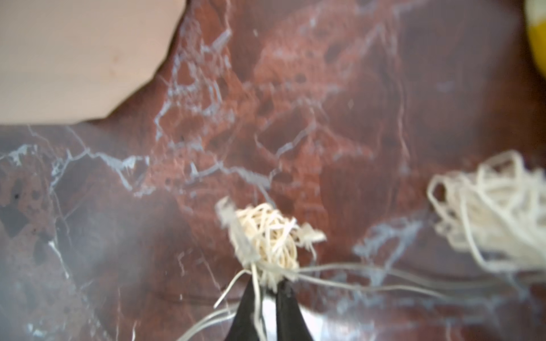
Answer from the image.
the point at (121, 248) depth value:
0.118 metres.
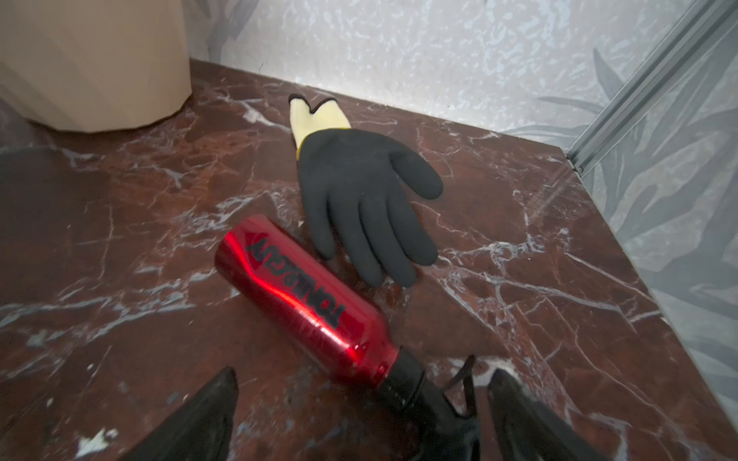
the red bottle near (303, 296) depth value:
0.145 metres.
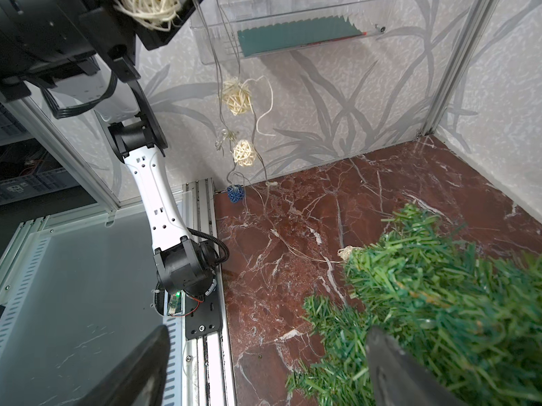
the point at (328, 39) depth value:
0.413 metres.
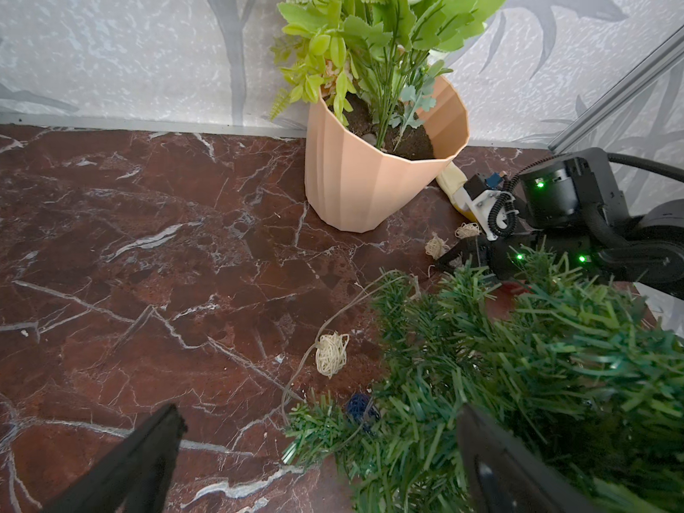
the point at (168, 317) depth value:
0.337 metres.
